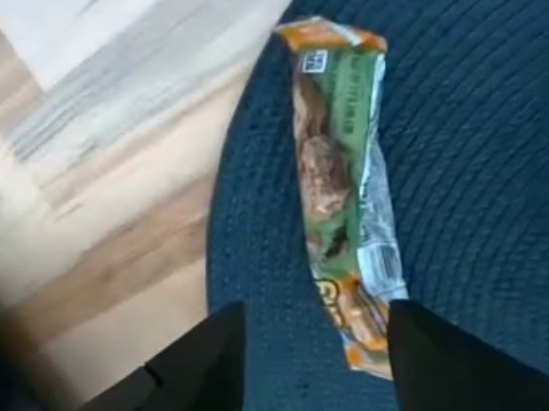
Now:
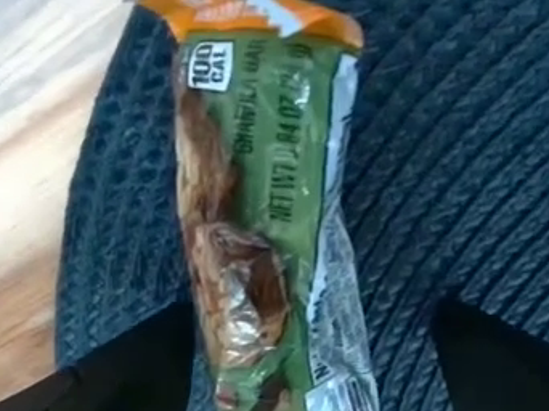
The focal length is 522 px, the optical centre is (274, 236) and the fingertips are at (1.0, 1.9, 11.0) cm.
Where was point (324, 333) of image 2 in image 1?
[368, 209]
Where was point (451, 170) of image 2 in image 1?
[440, 121]
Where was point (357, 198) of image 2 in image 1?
[387, 138]
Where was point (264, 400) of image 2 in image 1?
[335, 242]
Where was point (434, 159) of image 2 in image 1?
[430, 115]
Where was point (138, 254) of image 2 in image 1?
[262, 172]
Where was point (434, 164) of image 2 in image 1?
[430, 117]
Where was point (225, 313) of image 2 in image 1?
[317, 187]
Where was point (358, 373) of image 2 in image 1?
[388, 241]
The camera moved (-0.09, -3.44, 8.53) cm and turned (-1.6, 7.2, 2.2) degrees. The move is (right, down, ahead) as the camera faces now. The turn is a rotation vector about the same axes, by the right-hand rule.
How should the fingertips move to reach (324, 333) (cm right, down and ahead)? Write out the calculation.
In image 1: (368, 209)
Lens distortion: small
Corrected for the turn = (368, 209) rotated by (1.6, -7.2, -2.2) degrees = (300, 193)
Disparity in y = 193 - 333 = -140 px
Pixels from centre = 193 - 236 = -43 px
Depth = (focal length · move down - pixels from centre · move ahead) / disparity = (522 · (-3.44) - (-43) · 8.53) / (-140) = (-1795.68 - (-366.79)) / (-140) = -1428.89 / (-140) = 10.2 cm
Right of the camera = (x - centre x) · depth / focal length = (324 - 274) · 10.2 / 522 = 1.0 cm
Down from the camera = (y - centre y) · depth / focal length = (333 - 236) · 10.2 / 522 = 1.9 cm
Offset = (right, down, depth) - fingertips = (1.0, 1.9, 10.2) - (1.0, 1.9, 11.0) = (0.0, 0.0, -0.8) cm
Between the fingers? yes
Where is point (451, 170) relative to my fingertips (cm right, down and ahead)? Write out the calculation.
In image 1: (440, 121)
Lens distortion: small
Corrected for the turn = (440, 121) rotated by (1.6, -7.2, -2.2) degrees = (366, 104)
Disparity in x = 366 - 451 = -85 px
Pixels from centre = 366 - 274 = 92 px
Depth = (focal length · move right - pixels from centre · move ahead) / disparity = (522 · (-0.09) - 92 · 8.53) / (-85) = (-46.98 - 784.76) / (-85) = -831.74 / (-85) = 9.8 cm
Right of the camera = (x - centre x) · depth / focal length = (451 - 274) · 9.8 / 522 = 3.3 cm
Down from the camera = (y - centre y) · depth / focal length = (170 - 236) · 9.8 / 522 = -1.2 cm
Offset = (right, down, depth) - fingertips = (3.3, -1.2, 9.8) - (1.0, 1.9, 11.0) = (2.3, -3.1, -1.2) cm
Between the fingers? no
